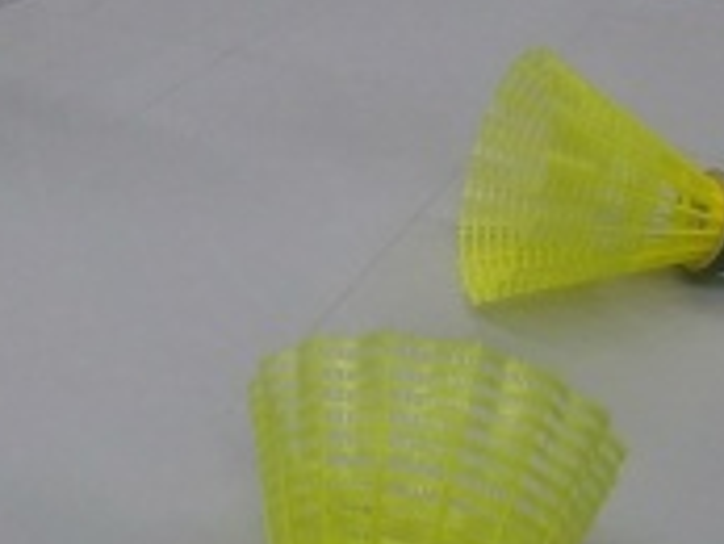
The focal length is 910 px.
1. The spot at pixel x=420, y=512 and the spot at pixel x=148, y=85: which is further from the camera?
the spot at pixel x=148, y=85
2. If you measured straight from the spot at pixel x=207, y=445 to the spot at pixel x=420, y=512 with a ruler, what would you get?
8.0 cm
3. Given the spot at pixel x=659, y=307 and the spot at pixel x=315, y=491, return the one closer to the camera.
the spot at pixel x=315, y=491
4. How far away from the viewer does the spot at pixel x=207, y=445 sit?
20.0 cm
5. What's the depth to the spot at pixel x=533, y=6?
39.5 cm
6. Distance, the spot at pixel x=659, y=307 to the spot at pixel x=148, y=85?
20.3 cm
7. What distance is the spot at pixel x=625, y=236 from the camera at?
22.3 cm
